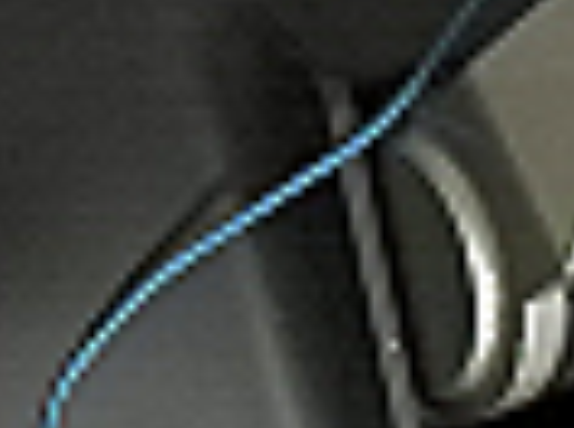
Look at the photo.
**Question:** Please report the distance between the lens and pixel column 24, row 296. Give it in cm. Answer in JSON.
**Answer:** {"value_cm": 32.7}

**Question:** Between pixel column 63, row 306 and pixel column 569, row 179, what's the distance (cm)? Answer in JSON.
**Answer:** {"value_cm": 18.4}

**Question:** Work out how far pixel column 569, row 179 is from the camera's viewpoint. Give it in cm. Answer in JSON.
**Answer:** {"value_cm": 28.2}

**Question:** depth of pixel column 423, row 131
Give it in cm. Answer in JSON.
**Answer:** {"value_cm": 31.8}

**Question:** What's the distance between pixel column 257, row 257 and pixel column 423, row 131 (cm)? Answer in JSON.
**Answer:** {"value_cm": 8.0}

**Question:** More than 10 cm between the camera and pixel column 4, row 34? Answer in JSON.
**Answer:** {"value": true}

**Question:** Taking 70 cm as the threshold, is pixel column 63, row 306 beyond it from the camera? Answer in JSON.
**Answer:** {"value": false}

